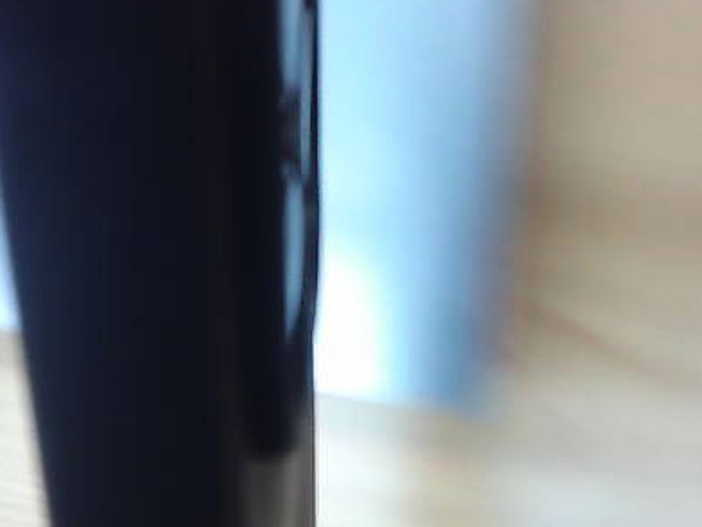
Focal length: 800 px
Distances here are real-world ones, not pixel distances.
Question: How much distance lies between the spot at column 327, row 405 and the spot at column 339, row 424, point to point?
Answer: 0.006 m

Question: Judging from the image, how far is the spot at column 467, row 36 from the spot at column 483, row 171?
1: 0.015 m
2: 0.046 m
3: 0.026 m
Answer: 3: 0.026 m

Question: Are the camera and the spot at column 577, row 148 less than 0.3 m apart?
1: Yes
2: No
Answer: 1: Yes

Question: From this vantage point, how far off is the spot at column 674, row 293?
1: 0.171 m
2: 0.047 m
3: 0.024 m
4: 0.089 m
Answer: 1: 0.171 m

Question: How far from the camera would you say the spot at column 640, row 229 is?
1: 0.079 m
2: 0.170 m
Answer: 2: 0.170 m

